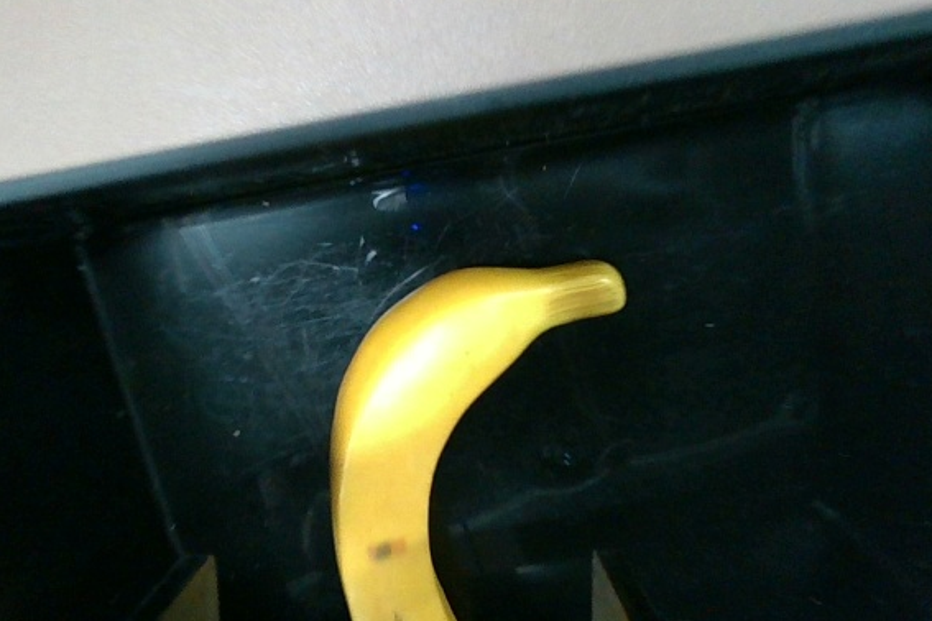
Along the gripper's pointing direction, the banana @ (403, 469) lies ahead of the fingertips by 2.9 cm.
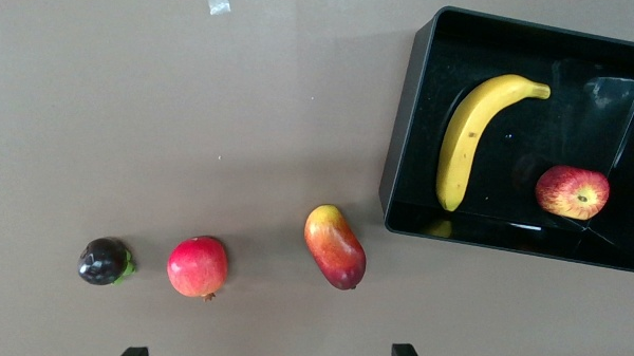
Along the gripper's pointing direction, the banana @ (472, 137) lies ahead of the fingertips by 34.0 cm.
